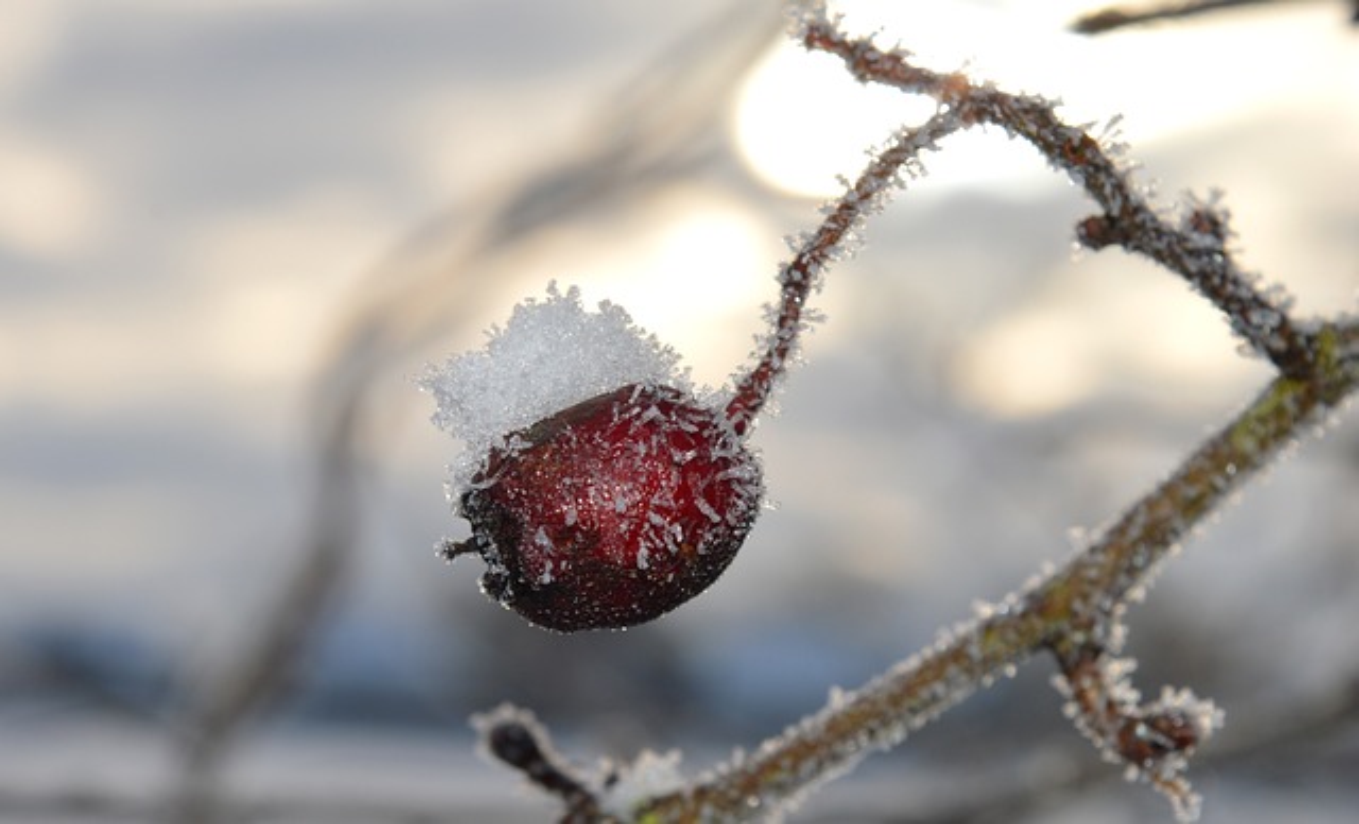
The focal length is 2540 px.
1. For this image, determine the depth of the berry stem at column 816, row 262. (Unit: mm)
around 101 millimeters
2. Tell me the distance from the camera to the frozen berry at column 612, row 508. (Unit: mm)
around 100 millimeters
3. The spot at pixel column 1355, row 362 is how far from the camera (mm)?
around 103 millimeters
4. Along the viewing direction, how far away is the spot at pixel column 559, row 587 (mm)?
around 100 millimeters
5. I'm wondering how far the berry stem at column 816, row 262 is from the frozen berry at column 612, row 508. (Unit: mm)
around 13 millimeters
